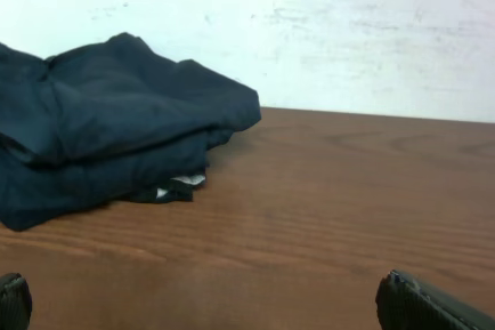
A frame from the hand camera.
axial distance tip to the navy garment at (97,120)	20.9 centimetres
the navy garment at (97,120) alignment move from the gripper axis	8.6 centimetres left, 3.0 centimetres down
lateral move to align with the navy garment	8.6 centimetres left
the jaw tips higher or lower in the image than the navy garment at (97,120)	lower
